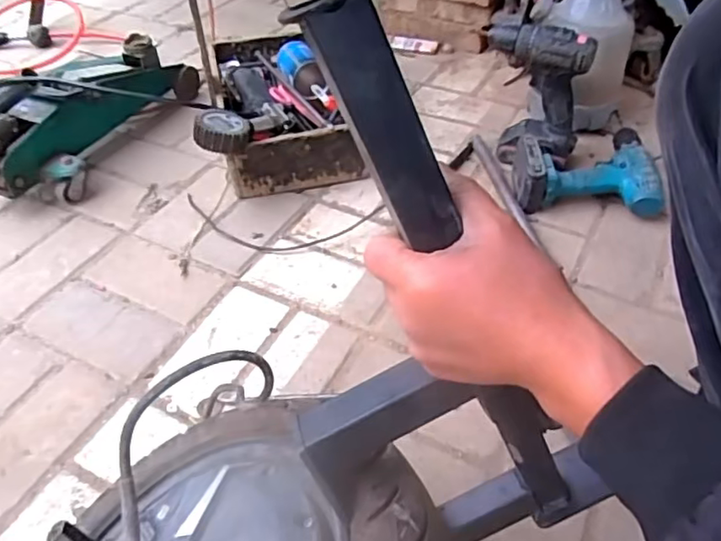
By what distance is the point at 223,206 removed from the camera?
90.7 cm

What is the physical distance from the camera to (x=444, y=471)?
61.0 cm

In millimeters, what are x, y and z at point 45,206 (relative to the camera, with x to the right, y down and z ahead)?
(-474, -96, 914)

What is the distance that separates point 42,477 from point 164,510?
9.07 inches

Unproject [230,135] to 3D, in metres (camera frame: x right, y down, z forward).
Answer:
(-0.170, -0.176, 0.794)

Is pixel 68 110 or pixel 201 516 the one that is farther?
pixel 68 110

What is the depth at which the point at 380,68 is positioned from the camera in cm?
26.3

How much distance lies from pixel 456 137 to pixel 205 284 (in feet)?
1.61

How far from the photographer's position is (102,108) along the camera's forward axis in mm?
944

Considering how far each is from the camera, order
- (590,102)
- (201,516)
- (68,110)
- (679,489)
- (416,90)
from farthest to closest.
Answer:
(416,90), (590,102), (68,110), (201,516), (679,489)

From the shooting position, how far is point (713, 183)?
35.6cm

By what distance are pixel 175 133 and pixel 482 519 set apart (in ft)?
2.79

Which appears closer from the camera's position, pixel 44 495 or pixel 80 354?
pixel 44 495

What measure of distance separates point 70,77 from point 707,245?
939 millimetres

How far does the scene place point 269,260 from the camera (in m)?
0.82

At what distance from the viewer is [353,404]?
0.36m

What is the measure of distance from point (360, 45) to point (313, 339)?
50.5cm

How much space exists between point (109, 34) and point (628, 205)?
3.713 feet

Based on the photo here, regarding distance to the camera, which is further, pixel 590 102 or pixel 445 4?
pixel 445 4

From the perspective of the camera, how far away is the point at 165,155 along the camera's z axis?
100.8 cm

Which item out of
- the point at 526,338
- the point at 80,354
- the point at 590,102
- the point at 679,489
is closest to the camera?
the point at 679,489

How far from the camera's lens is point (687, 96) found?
355mm

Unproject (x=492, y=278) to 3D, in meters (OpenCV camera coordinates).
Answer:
(0.063, 0.004, 0.290)
